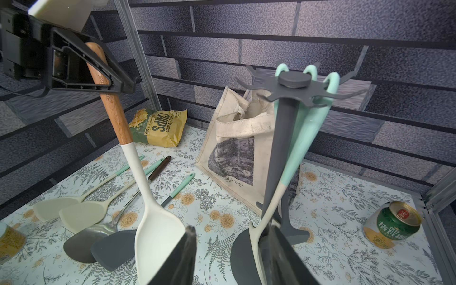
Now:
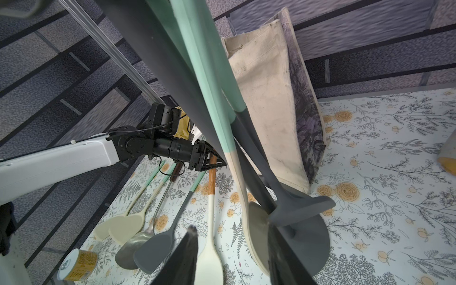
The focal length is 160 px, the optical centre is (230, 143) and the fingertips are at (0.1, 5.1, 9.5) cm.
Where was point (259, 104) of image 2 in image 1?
[265, 150]
